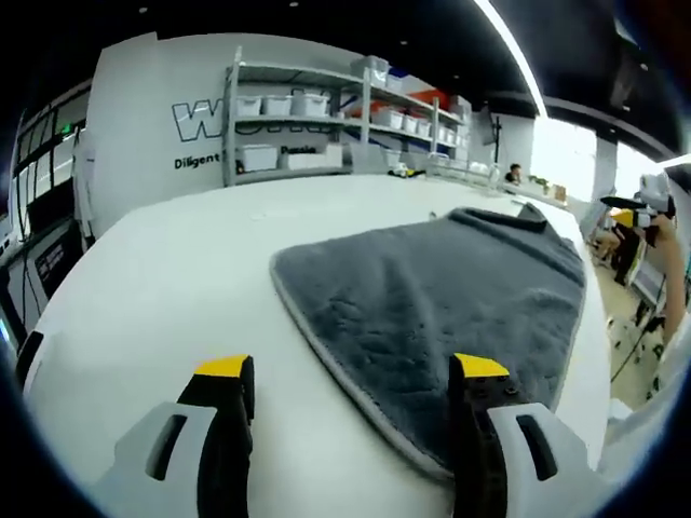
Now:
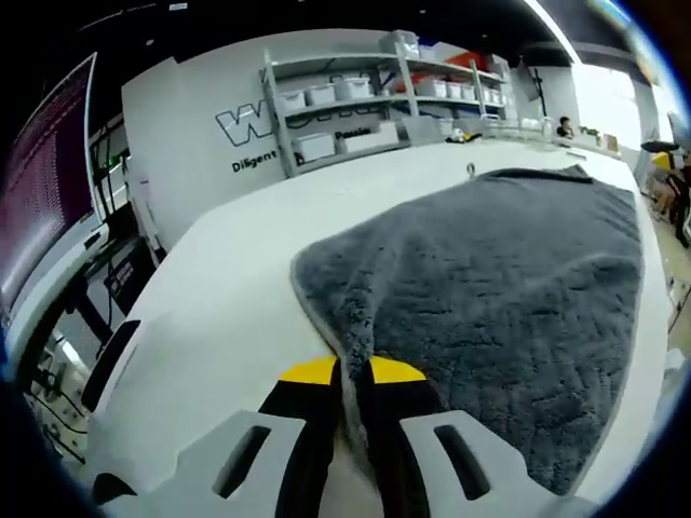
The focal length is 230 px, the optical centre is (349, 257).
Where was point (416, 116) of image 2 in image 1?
[365, 143]
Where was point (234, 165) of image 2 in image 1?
[177, 162]
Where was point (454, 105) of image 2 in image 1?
[405, 138]
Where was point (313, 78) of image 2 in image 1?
[275, 87]
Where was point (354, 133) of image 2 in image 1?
[300, 150]
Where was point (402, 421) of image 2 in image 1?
on the gripper
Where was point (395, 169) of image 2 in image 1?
[323, 198]
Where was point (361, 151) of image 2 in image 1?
[302, 170]
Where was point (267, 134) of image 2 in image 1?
[215, 135]
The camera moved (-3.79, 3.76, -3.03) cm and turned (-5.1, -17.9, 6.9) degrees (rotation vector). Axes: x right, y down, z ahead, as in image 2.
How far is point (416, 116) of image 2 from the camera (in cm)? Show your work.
Match in image 1: (365, 143)
Lens distortion: too large to triangulate
Estimated depth ≈ 215.5 cm
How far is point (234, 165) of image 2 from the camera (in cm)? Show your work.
Match in image 1: (177, 162)
Lens distortion: too large to triangulate
Estimated depth ≈ 219.6 cm
